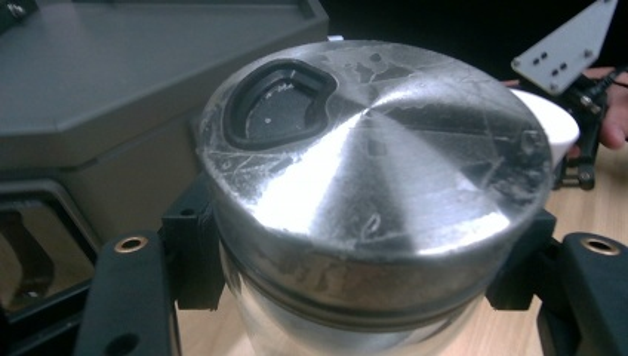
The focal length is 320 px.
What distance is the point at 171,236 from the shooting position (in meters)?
0.076

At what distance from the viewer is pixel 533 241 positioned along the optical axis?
0.075m

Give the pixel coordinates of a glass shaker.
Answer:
(371, 223)

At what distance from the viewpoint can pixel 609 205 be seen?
0.284 m

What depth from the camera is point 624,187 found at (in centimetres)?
30.1

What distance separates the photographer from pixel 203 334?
0.195 metres

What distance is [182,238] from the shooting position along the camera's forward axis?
0.249 ft

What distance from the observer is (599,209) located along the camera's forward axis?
0.279 m
